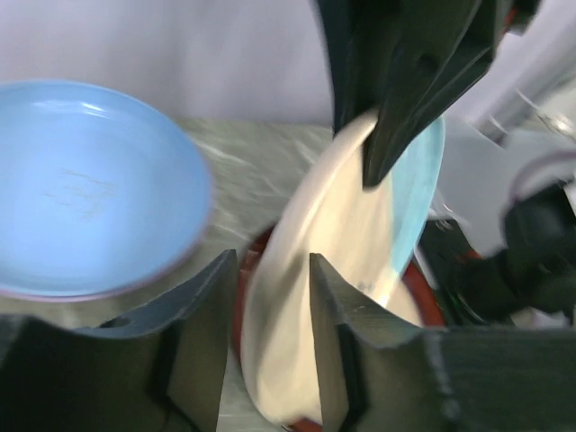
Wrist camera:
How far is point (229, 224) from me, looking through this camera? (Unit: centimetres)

32.9 cm

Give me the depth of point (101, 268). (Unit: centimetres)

25.3 cm

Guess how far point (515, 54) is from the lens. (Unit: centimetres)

50.8 cm

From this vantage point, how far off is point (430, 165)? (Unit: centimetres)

24.1 cm

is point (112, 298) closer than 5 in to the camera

No

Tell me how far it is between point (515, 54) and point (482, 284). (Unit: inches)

14.9 in

